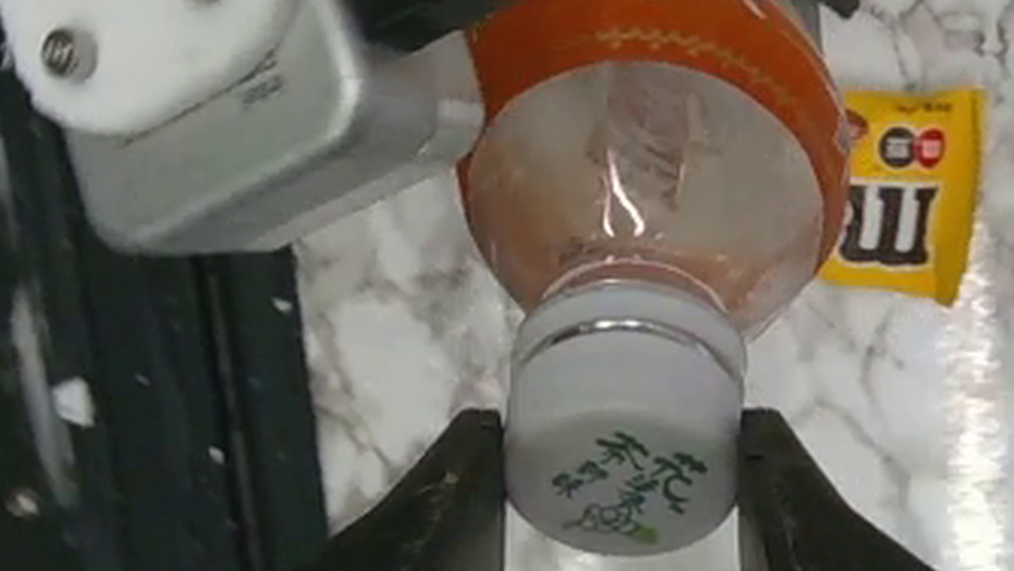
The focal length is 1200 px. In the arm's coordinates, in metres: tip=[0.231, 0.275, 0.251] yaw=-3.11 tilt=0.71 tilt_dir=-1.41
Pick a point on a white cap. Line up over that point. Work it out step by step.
White cap: at (623, 402)
Spot straight below the gripper: (627, 437)
Error right in the picture ≈ 0.002 m
Error up in the picture ≈ 0.009 m
Picture right, in the arm's axes = (cos(yaw), sin(yaw)) = (cos(-3.11), sin(-3.11)) = (-1.000, -0.032)
Picture up, in the arm's axes = (-sin(yaw), cos(yaw)) = (0.032, -1.000)
Move = error right × picture right + error up × picture up = 0.002 × (-1.000, -0.032) + 0.009 × (0.032, -1.000) = (-0.002, -0.009) m
Goal = tip + move = (0.231, 0.275) + (-0.002, -0.009) = (0.229, 0.266) m
Length of the move = √((-0.002)² + (-0.009)²) = 0.009 m
Lined up to begin with (within 0.02 m)? 0.009 < 0.02, so yes
